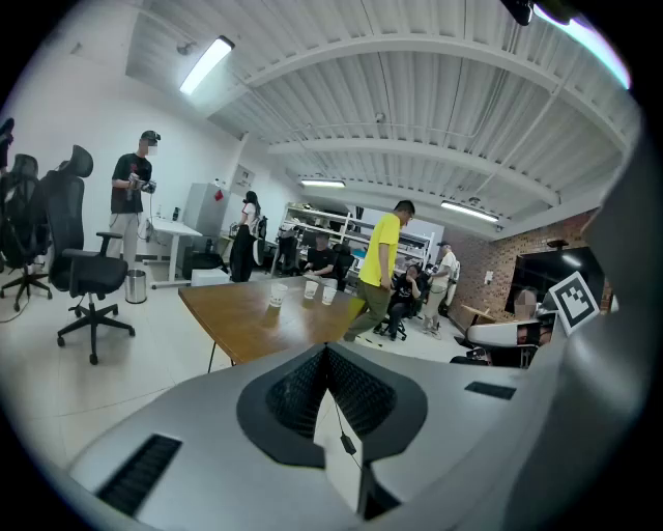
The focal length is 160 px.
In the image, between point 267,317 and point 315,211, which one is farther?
point 315,211

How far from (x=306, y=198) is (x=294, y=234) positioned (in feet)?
9.072

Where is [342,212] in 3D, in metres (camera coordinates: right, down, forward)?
(0.463, -1.664, 5.117)

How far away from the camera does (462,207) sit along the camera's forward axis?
228.0cm

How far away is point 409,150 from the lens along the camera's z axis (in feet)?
5.923

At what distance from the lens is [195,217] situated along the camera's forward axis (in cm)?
191.8

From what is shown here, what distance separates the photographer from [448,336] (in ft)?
8.780

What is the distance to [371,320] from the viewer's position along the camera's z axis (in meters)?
1.440

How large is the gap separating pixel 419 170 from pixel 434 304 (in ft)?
8.656

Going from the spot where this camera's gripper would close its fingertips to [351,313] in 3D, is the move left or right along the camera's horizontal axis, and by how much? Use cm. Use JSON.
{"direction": "right", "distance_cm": 11.8}

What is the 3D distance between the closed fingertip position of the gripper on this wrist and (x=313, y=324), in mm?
541

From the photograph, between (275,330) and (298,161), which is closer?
(275,330)

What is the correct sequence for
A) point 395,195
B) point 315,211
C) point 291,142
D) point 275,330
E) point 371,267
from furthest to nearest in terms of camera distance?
point 315,211
point 395,195
point 291,142
point 371,267
point 275,330

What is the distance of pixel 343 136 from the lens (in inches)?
87.22

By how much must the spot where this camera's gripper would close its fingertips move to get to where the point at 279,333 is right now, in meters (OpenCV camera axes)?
(-0.171, 0.185, 0.366)

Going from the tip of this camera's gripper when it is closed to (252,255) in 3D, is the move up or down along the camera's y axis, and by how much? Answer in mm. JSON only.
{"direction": "up", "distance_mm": 146}

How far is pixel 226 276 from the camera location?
195.8 centimetres

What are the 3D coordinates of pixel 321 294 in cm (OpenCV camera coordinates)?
(-4.7, 21.9, 103.1)

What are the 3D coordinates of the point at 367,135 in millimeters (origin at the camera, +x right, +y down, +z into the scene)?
(611, -1994, 2041)

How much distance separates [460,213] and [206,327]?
4.790 meters

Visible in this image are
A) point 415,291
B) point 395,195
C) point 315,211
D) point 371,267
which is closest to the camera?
point 371,267

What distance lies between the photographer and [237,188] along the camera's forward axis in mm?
2694

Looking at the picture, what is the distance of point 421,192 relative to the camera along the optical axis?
3.183 metres

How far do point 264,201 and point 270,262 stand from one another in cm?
152.3

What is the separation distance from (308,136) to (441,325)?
523.4 cm

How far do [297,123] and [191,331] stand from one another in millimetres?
3202

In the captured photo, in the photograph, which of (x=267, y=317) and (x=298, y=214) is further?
(x=298, y=214)
